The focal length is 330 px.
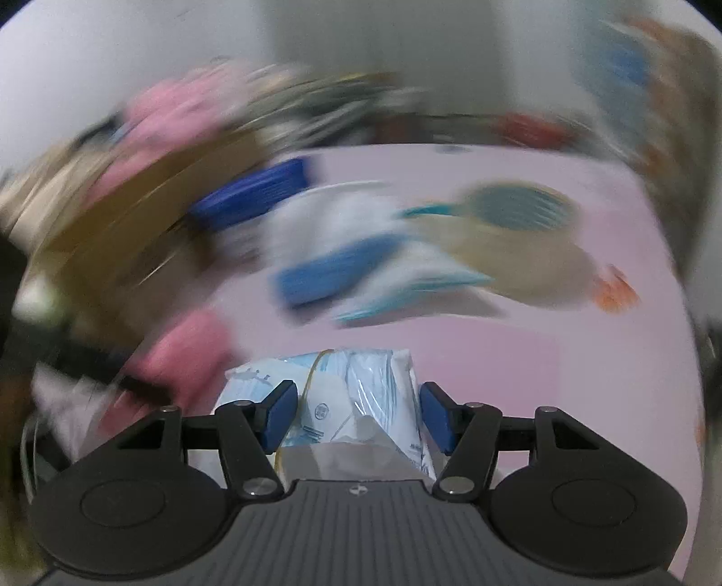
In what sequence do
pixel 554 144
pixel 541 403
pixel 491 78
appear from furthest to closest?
pixel 491 78 > pixel 554 144 > pixel 541 403

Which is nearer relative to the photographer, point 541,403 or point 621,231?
point 541,403

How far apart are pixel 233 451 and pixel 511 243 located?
0.689ft

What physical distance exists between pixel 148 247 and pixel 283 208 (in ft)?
0.464

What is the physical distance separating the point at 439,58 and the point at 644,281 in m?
2.787

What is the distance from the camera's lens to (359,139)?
1.257 m

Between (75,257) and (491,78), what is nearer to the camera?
(75,257)

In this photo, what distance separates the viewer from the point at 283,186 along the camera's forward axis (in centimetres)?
30.4

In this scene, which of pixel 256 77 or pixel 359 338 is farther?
pixel 256 77

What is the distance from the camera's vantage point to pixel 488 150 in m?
0.450

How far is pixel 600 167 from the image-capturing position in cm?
36.4

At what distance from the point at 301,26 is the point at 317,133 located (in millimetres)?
2536

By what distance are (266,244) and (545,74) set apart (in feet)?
8.566

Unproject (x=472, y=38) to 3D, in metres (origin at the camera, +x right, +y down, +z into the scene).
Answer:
(0.881, -2.110, 1.886)

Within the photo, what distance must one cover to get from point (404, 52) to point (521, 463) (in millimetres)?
3006

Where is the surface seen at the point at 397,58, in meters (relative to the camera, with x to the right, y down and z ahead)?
(0.316, -2.083, 2.232)

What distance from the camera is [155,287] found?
28.6cm

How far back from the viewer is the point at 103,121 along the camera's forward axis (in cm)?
159.5

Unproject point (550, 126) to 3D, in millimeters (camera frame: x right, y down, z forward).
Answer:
(1179, -1120, 1609)

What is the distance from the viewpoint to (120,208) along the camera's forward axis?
0.402 meters

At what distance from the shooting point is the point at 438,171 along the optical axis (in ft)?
1.366

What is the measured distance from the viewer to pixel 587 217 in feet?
0.929

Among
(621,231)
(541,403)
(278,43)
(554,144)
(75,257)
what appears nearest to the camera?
(541,403)
